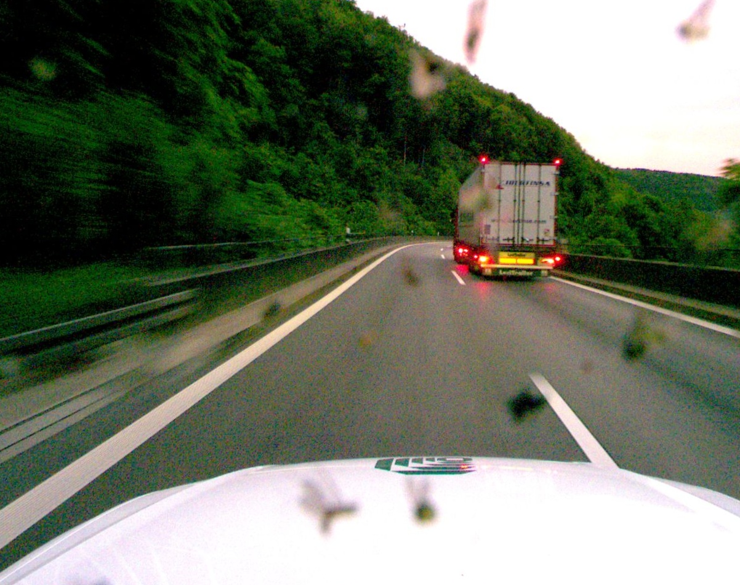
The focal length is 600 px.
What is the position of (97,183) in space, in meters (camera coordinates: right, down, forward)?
(-5.85, -2.36, 13.26)

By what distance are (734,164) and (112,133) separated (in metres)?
31.0

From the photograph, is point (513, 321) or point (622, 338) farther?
point (513, 321)

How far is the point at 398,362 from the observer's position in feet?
23.7

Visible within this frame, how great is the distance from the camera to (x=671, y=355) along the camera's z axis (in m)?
7.32

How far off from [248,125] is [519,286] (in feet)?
158

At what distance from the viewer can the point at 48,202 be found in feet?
35.0

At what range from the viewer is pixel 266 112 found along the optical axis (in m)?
66.8

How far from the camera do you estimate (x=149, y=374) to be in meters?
6.87

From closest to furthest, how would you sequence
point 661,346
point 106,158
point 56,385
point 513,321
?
point 56,385
point 661,346
point 513,321
point 106,158

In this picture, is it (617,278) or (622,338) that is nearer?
(622,338)

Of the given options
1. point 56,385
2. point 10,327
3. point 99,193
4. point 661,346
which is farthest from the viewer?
point 99,193

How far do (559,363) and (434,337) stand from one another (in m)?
2.25

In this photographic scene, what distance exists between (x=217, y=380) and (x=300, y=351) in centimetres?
169

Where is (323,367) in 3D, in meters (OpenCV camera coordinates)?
(-0.50, 0.82, 6.97)

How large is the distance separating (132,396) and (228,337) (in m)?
2.17

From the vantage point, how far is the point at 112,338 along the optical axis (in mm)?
6263

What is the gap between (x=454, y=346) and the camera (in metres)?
8.09

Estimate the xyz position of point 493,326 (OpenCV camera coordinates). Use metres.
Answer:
(2.07, 0.54, 9.80)

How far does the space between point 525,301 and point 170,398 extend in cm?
938

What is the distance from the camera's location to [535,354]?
7.54 meters

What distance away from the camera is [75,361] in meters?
6.76

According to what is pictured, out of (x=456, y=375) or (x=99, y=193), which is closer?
(x=456, y=375)
